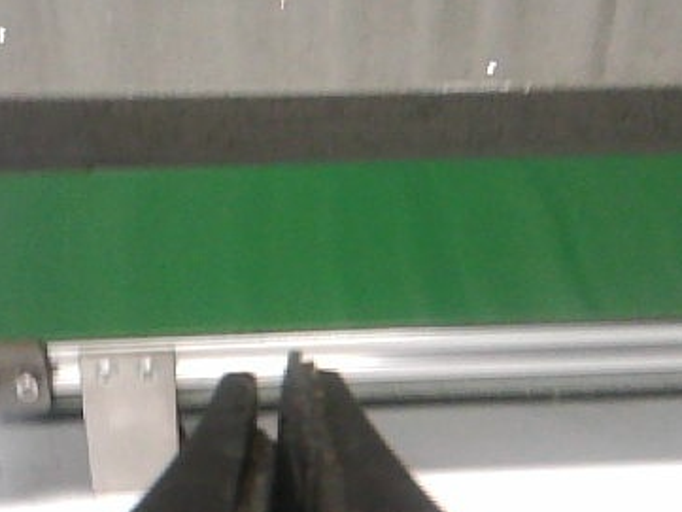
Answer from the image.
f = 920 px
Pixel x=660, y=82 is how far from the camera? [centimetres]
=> Close to 52.6cm.
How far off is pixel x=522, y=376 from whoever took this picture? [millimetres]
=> I'd say 356mm.
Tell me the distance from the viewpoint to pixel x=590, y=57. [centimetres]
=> Depth: 56.5cm.
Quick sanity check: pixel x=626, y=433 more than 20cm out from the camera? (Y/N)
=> Y
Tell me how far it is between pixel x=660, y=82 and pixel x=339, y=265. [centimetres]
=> Close to 24.9cm.
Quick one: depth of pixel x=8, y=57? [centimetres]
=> The depth is 53.7cm.
